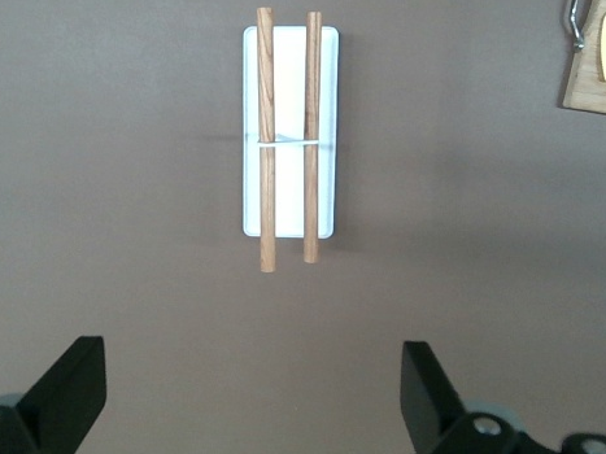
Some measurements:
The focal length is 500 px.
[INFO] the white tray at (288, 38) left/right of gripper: Right
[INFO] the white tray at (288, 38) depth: 55 cm
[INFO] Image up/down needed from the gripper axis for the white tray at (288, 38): Up
